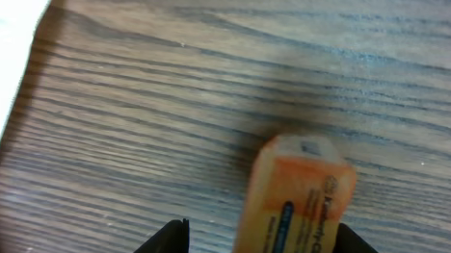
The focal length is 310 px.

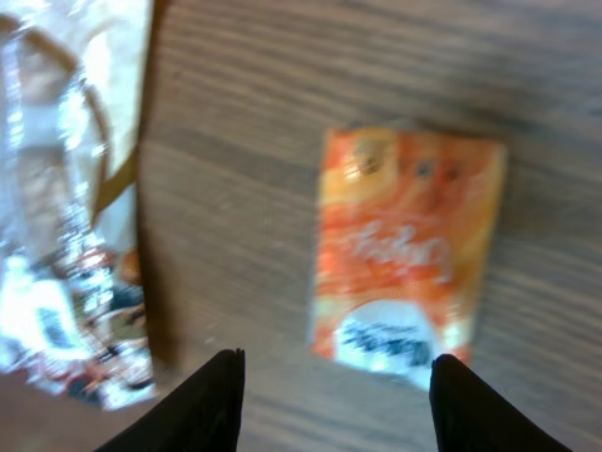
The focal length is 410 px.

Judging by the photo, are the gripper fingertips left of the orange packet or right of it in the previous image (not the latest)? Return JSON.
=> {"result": "left"}
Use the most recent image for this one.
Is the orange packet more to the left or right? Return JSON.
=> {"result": "right"}
